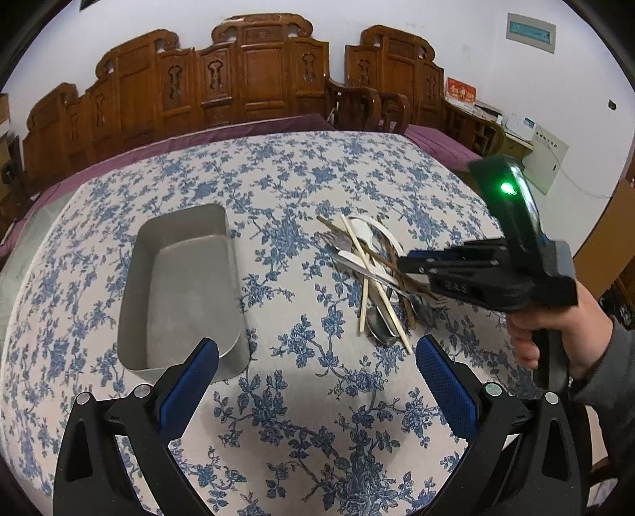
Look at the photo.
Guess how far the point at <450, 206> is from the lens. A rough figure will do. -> roughly 0.43 m
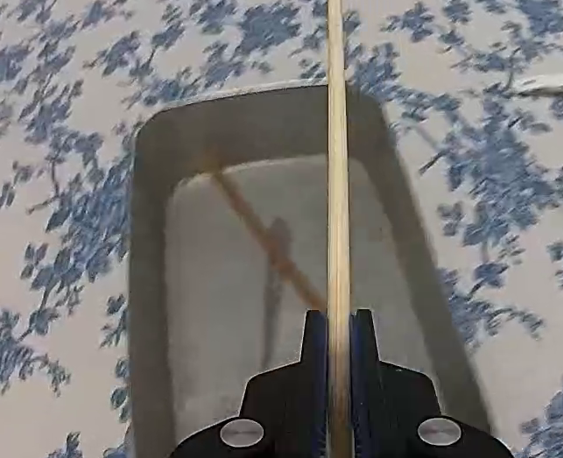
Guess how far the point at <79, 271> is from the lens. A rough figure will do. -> roughly 0.28 m
